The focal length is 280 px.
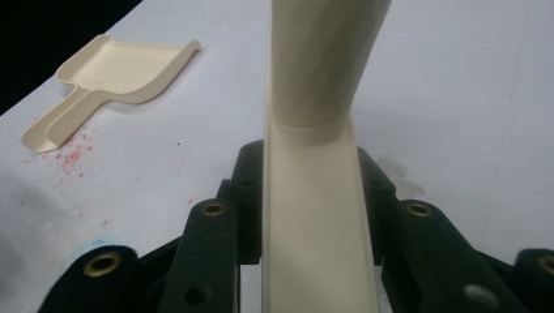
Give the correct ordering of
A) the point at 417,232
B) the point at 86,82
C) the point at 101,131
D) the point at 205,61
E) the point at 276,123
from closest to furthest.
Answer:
the point at 417,232 < the point at 276,123 < the point at 101,131 < the point at 205,61 < the point at 86,82

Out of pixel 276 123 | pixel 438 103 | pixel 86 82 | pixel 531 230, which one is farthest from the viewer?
pixel 86 82

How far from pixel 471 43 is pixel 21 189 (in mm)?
423

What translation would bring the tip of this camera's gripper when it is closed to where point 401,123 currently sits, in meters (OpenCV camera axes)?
(0.082, -0.033, 0.093)

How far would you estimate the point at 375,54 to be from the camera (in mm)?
255

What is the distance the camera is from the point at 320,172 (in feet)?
0.278

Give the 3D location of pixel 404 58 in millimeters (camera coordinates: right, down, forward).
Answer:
(111, -86, 243)

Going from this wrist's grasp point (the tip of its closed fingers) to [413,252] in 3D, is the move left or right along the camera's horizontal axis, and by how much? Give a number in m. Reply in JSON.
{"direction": "right", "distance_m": 0.020}

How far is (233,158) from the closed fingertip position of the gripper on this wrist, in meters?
0.120

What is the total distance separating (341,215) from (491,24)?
0.880 feet

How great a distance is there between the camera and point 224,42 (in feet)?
1.078

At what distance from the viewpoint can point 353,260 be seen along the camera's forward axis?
0.229ft

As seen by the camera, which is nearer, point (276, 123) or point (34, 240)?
point (276, 123)

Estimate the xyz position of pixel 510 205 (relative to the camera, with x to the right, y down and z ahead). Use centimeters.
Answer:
(13.0, 2.7, 15.6)

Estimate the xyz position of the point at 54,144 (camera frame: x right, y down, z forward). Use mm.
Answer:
(-227, -14, 288)

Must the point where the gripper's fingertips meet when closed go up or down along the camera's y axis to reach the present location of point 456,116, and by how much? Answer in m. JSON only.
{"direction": "up", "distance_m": 0.037}

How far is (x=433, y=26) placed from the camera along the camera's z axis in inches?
10.11

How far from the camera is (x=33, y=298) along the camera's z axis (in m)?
0.197

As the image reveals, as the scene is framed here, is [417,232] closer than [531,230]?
Yes

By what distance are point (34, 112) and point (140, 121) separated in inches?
6.80

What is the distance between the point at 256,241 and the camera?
79 mm

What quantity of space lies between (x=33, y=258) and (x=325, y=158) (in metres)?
0.252

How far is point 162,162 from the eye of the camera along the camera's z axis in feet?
0.790

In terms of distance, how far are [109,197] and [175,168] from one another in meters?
0.060

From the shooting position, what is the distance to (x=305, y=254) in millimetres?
71

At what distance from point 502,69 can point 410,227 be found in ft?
0.709

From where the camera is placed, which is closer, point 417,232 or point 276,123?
point 417,232
